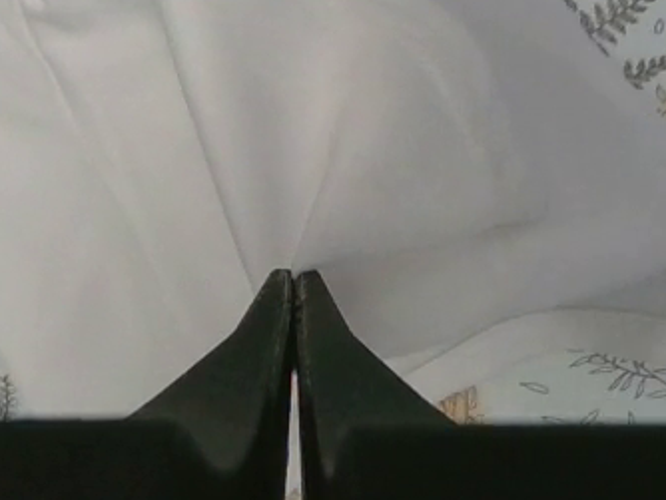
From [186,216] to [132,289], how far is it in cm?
3.7

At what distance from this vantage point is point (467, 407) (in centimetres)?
26.4

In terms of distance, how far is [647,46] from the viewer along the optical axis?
22.4 cm

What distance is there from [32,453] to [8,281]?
0.290m

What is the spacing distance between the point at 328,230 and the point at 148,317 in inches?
5.40

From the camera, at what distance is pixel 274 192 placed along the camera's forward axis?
6.85 inches

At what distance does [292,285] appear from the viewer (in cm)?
13.6

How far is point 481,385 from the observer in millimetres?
261

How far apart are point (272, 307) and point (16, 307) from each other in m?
0.213

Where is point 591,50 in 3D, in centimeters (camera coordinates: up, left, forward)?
(5.7, -7.4, 22.3)

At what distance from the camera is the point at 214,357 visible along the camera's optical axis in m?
0.101

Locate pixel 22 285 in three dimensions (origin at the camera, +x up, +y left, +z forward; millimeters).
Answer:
(-14, 120, 300)

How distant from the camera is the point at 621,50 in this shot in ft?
0.742

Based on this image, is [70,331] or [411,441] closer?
[411,441]

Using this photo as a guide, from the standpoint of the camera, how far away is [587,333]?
248mm

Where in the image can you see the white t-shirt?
[262, 18]
